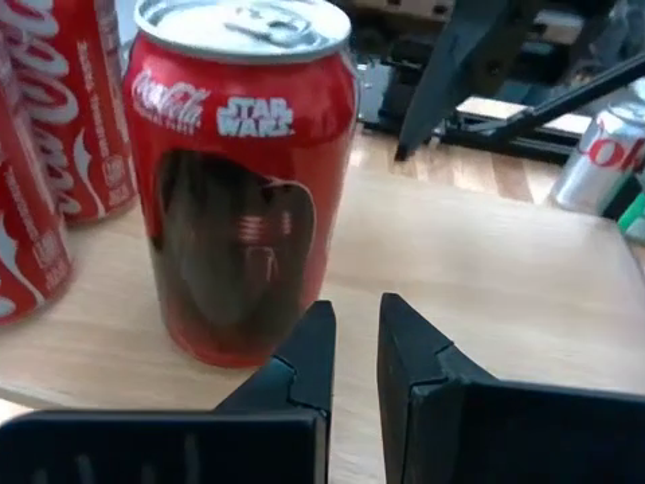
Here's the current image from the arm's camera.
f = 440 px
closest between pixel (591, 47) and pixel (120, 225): pixel (591, 47)
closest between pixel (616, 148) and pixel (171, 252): pixel (171, 252)
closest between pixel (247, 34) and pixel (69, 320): pixel (247, 34)
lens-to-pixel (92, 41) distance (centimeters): 17
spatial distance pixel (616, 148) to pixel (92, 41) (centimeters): 51
